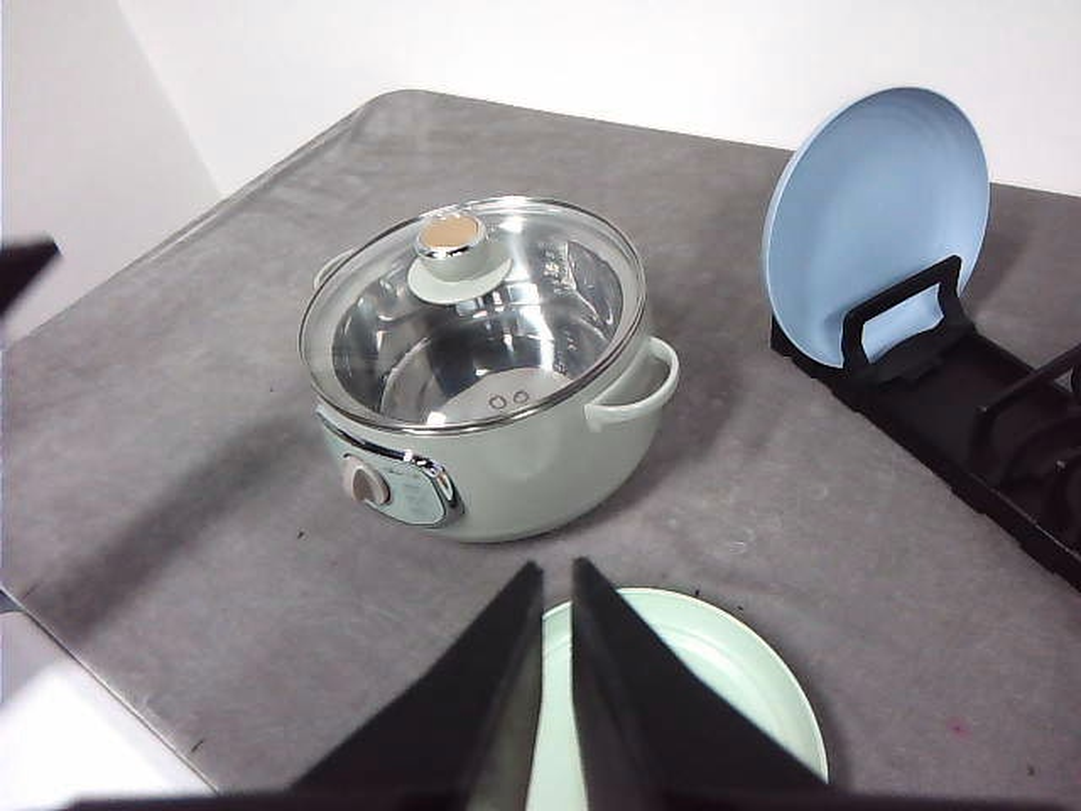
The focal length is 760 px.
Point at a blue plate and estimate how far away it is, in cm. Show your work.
Pixel: (884, 195)
Endpoints: (766, 286), (980, 146)
Apparent span = sqrt((980 - 766)**2 + (286 - 146)**2) = 256 px
Physical span ~ 19.3 cm
Distance = focal length * physical span / apparent span = 760 * 19.3 / 256 = 57.3 cm
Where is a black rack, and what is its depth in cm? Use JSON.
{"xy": [988, 421], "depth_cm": 48.3}
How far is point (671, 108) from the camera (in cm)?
89.4
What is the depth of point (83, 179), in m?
1.394
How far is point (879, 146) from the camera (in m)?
0.546
